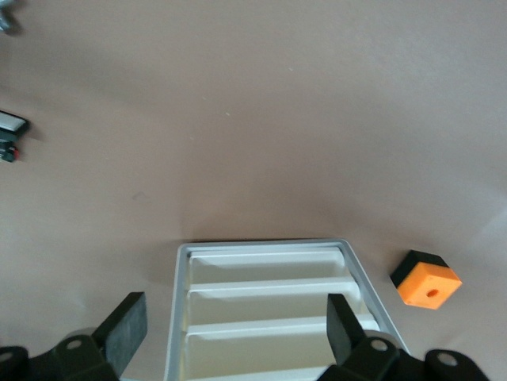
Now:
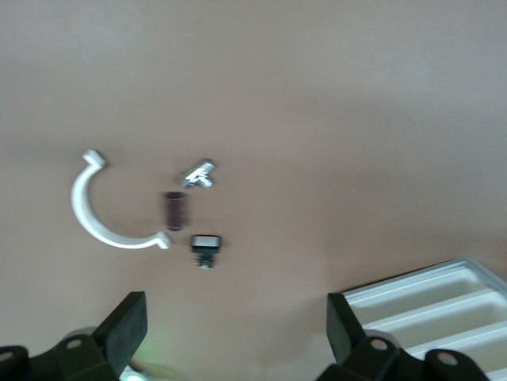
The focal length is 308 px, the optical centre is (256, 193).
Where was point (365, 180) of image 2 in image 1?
[246, 105]
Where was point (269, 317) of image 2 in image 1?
[97, 250]
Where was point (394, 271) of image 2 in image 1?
[261, 234]
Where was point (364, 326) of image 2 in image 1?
[195, 286]
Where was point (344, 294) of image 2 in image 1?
[192, 245]
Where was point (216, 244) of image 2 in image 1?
[16, 128]
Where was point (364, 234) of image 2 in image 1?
[233, 178]
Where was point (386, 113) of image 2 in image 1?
[293, 16]
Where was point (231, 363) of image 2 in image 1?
[43, 293]
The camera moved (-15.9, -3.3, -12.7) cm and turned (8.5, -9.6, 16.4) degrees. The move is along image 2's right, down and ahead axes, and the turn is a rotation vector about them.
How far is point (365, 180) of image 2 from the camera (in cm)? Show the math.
Match in image 1: (246, 105)
Lens distortion: small
Without the rotation = (246, 105) rotated by (-8.5, 9.6, -16.4) degrees = (279, 151)
Parallax in x = 279 - 365 = -86 px
Pixels from centre = 279 - 256 = 23 px
Depth = (focal length · move right - pixels from centre · move ahead) / parallax = (308 · (-15.9) - 23 · (-12.7)) / (-86) = (-4897.2 - (-292.1)) / (-86) = -4605.1 / (-86) = 53.5 cm
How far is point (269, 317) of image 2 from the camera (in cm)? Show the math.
Match in image 1: (97, 250)
Lens distortion: small
Without the rotation = (97, 250) rotated by (-8.5, 9.6, -16.4) degrees = (179, 329)
Parallax in x = 179 - 269 = -90 px
Pixels from centre = 179 - 256 = -77 px
Depth = (focal length · move right - pixels from centre · move ahead) / parallax = (308 · (-15.9) - (-77) · (-12.7)) / (-90) = (-4897.2 - 977.9) / (-90) = -5875.1 / (-90) = 65.3 cm
